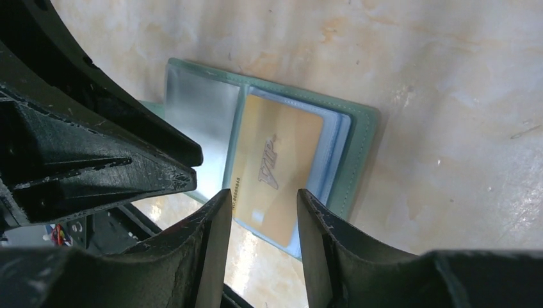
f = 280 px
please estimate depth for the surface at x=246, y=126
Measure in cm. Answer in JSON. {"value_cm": 17.9}
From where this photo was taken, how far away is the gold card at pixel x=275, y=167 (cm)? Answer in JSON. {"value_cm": 17.1}
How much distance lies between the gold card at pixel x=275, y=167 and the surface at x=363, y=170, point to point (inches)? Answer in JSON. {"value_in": 2.0}
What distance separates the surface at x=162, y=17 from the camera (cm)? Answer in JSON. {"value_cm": 21.6}
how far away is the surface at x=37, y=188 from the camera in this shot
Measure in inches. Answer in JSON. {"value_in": 5.2}
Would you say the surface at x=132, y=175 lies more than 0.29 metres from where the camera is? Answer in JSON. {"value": false}
